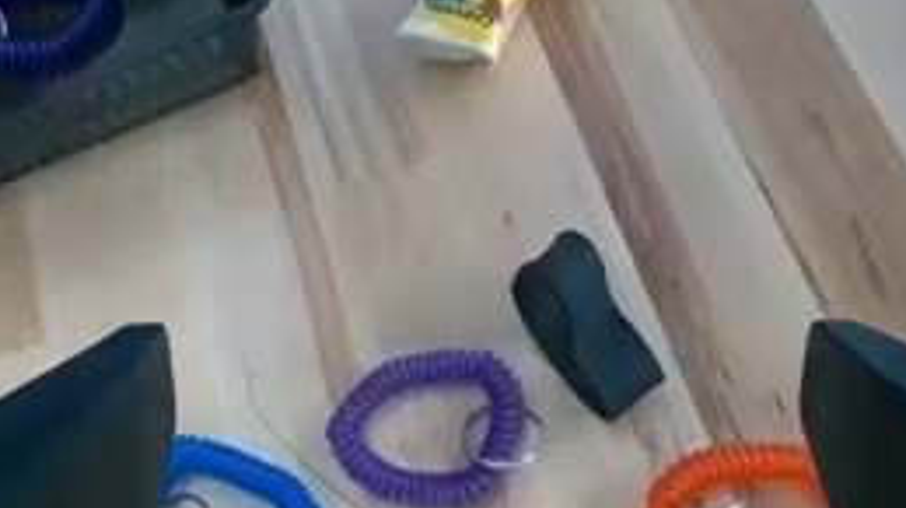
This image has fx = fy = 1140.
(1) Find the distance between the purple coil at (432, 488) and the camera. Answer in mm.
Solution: 314 millimeters
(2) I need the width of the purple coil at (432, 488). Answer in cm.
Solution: 5.6 centimeters
